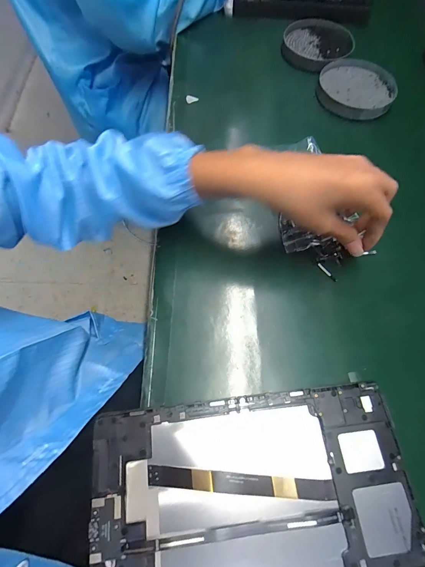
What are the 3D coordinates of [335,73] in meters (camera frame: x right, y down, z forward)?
(0.194, -0.329, 0.475)

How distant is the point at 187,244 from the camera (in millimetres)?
348

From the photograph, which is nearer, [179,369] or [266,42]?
[179,369]

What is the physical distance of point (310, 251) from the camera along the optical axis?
0.340 meters

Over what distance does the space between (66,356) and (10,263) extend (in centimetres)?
99.2

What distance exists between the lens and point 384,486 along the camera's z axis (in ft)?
0.759

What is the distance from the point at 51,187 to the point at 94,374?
0.739 feet

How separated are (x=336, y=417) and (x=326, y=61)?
521 mm

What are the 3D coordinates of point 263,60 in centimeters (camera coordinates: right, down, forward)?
(8.8, -38.5, 52.2)

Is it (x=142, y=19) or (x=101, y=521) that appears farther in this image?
(x=142, y=19)

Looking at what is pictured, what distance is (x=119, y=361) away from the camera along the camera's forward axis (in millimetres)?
406

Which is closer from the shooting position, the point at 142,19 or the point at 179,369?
the point at 179,369

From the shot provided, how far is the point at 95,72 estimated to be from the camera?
629 millimetres

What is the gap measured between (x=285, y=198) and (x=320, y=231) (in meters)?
0.046

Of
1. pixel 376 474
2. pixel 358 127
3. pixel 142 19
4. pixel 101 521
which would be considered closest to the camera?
pixel 101 521

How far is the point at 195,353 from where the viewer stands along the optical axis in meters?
0.299

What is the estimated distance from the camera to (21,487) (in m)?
0.232

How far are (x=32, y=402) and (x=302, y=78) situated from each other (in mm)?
587

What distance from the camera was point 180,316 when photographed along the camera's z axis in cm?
31.1

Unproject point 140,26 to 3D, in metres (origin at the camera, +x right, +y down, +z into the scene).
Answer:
(-0.119, -0.423, 0.499)

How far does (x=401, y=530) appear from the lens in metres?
0.222

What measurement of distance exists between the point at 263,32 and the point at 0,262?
3.654ft

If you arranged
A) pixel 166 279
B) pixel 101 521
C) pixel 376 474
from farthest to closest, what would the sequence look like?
1. pixel 166 279
2. pixel 376 474
3. pixel 101 521
